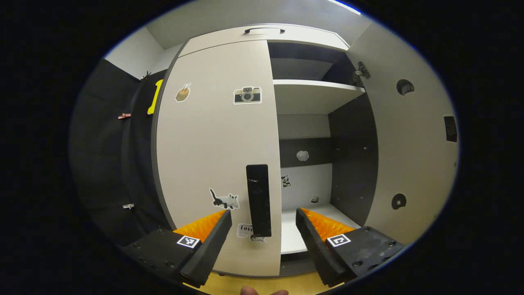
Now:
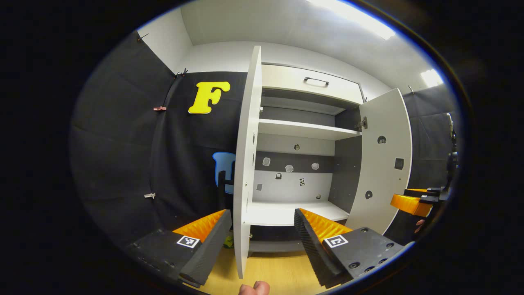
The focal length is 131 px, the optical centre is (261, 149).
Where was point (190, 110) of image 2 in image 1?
[148, 111]
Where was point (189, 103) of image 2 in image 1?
[148, 104]
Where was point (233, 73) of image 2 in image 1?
hidden
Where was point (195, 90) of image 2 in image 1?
[154, 90]
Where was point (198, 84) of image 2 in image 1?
[157, 83]
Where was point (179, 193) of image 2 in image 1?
[153, 201]
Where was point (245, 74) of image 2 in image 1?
hidden
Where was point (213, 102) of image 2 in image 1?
hidden
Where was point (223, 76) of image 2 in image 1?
hidden
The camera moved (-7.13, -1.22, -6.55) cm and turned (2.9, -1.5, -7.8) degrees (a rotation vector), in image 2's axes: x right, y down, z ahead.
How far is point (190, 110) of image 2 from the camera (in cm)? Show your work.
Same point in image 1: (148, 111)
Lens distortion: too large to triangulate
Depth by eye ≈ 32.4 cm
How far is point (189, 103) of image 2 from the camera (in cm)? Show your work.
Same point in image 1: (148, 104)
Lens distortion: too large to triangulate
Depth by eye ≈ 32.6 cm
